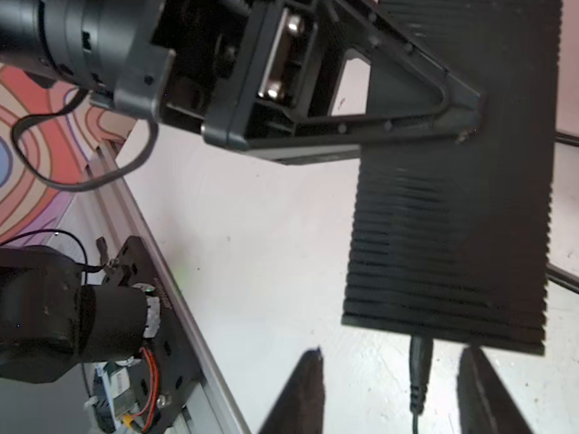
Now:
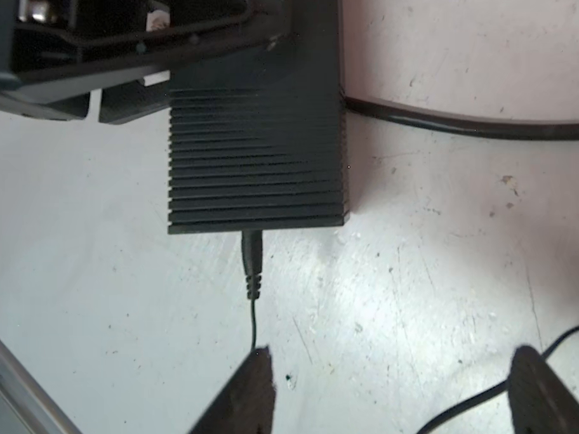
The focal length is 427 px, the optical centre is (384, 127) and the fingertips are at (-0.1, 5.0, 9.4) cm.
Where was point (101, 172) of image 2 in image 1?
[315, 257]
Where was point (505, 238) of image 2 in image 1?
out of view
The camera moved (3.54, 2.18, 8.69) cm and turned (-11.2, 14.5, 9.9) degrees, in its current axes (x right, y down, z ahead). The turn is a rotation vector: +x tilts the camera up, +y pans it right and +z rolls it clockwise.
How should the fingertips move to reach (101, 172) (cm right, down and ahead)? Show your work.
In image 1: (315, 257)
Lens distortion: small
Without the rotation = (315, 257) rotated by (11.2, -14.5, -9.9) degrees = (220, 195)
Parallax in x = 220 - 101 = 119 px
Pixels from centre = 220 - 384 = -164 px
Depth = (focal length * move right - pixels from centre * move ahead) / parallax = (427 * 3.54 - (-164) * 8.69) / 119 = (1511.58 - (-1425.16)) / 119 = 2936.74 / 119 = 24.7 cm
Right of the camera: about -16.3 cm
Down from the camera: about 2.4 cm
Offset = (right, down, depth) - fingertips = (-16.3, 2.4, 24.7) - (-0.1, 5.0, 9.4) = (-16.2, -2.6, 15.3) cm
If I closed now, would that point be between the fingertips? no
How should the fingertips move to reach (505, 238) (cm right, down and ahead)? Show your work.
In image 1: out of view, so can't triangulate
Depth by eye: about 16.5 cm
Right of the camera: about 4.7 cm
Down from the camera: about 4.0 cm
Offset = (right, down, depth) - fingertips = (4.7, 4.0, 16.5) - (-0.1, 5.0, 9.4) = (4.8, -1.0, 7.1) cm
If I closed now, would that point be between the fingertips? no
